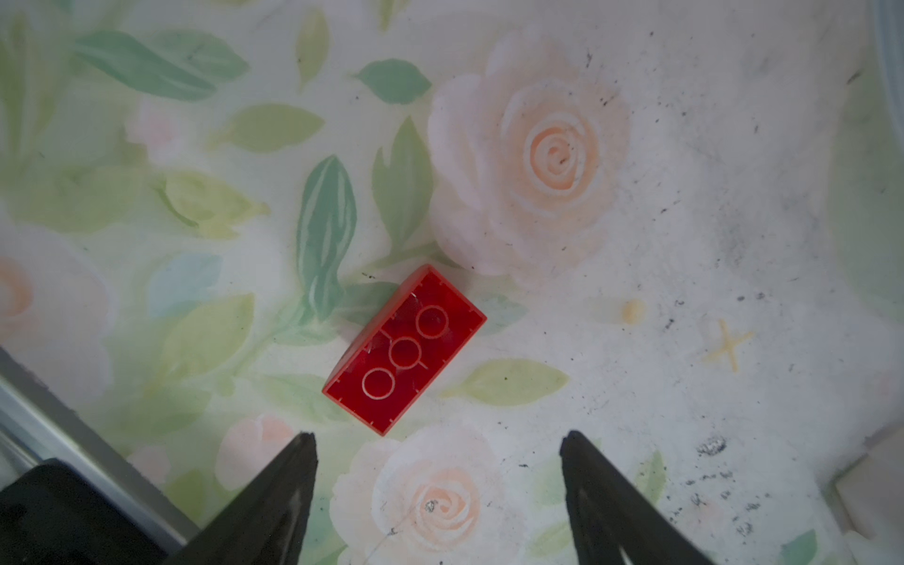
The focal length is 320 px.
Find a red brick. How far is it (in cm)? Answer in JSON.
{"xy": [405, 350], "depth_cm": 12.5}
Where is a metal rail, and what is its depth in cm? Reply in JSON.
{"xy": [73, 425], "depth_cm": 13.7}
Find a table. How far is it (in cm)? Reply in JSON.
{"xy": [660, 245], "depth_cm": 15.3}
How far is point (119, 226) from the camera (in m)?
0.123
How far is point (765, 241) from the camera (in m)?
0.160
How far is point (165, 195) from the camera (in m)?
0.123
